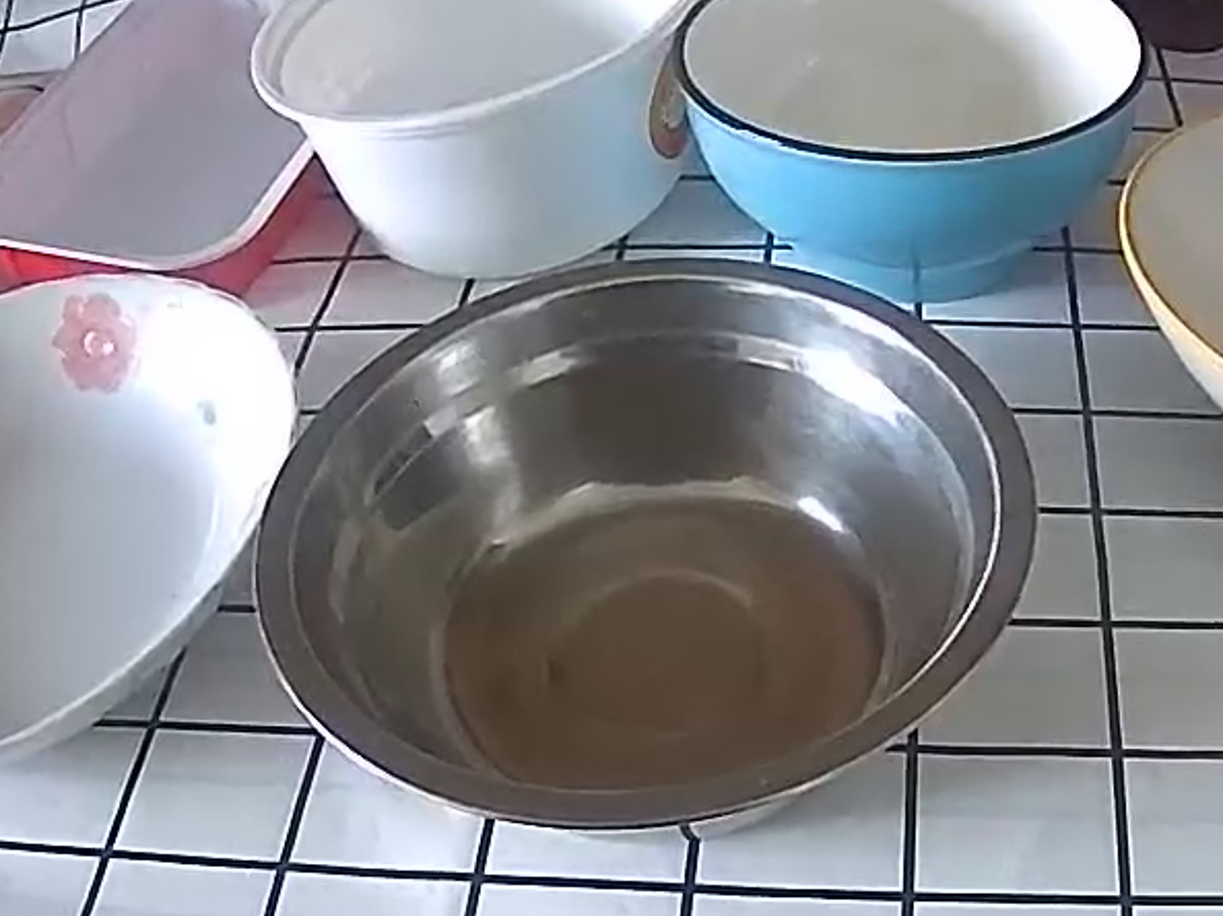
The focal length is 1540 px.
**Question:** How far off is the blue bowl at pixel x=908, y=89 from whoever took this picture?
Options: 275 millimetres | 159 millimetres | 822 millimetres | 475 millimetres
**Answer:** 475 millimetres

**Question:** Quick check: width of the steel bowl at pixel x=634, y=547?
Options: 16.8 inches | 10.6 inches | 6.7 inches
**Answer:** 6.7 inches

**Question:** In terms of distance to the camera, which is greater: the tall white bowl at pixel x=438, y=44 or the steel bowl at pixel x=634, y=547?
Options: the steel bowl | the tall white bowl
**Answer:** the tall white bowl

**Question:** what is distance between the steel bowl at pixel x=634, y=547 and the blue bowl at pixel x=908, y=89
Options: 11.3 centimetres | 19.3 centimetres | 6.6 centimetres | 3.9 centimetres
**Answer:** 19.3 centimetres

